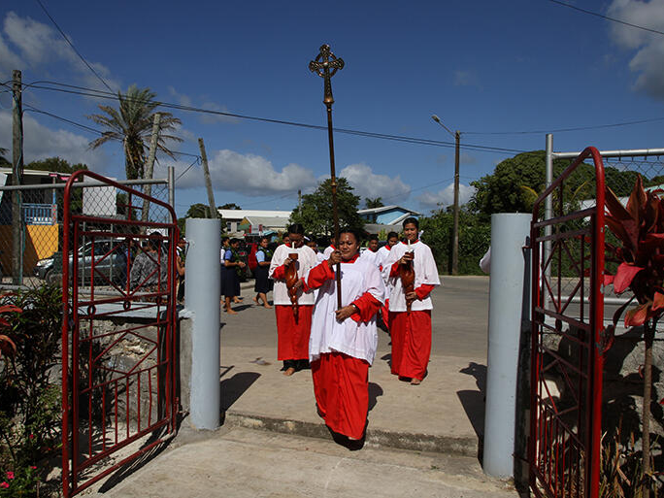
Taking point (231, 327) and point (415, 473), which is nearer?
point (415, 473)

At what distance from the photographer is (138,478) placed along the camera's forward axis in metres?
3.83

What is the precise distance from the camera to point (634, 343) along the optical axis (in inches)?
150

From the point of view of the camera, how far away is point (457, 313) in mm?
12821

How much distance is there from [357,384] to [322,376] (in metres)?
0.46

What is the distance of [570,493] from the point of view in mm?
2897

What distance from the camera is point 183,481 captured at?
3757mm

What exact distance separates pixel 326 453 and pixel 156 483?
1.35m

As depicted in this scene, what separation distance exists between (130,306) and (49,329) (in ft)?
2.20

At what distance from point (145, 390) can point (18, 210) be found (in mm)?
2438

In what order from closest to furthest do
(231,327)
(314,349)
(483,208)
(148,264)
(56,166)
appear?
1. (314,349)
2. (148,264)
3. (231,327)
4. (483,208)
5. (56,166)

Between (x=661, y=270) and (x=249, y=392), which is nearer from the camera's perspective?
(x=661, y=270)

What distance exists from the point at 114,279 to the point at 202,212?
49.0 m

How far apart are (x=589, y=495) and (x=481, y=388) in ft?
10.3

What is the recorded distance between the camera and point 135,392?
5.07 meters

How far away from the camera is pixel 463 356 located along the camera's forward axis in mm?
7419

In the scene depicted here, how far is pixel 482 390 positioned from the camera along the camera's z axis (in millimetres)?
5410

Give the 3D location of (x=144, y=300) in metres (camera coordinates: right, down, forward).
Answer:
(-2.25, 0.62, 6.08)

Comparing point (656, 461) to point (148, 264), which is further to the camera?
point (148, 264)

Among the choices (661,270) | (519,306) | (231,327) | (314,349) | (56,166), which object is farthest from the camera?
(56,166)

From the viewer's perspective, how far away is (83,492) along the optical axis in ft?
12.3

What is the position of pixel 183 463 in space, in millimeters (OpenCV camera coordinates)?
(-1185, 1718, 4062)

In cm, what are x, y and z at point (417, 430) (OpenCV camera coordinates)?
(74, 156, 434)
